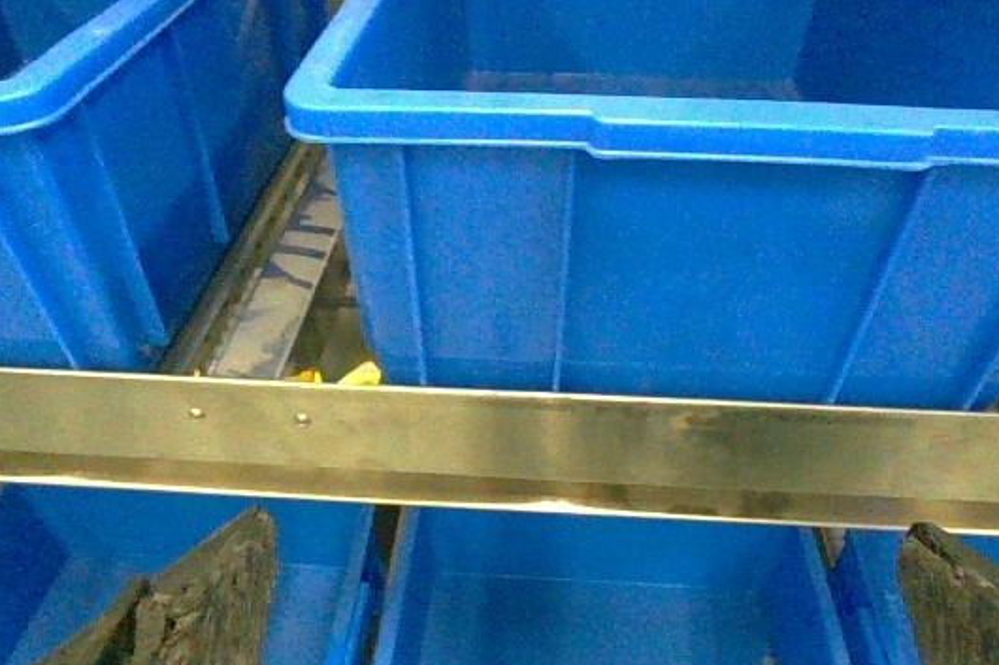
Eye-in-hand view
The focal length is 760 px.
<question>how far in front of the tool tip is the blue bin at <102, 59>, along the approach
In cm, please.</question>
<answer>27.4 cm</answer>
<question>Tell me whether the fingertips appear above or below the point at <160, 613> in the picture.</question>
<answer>above</answer>
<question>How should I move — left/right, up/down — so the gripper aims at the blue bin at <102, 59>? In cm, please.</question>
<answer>left 18.6 cm / up 2.5 cm</answer>
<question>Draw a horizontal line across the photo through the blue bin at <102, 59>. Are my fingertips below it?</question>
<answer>yes</answer>
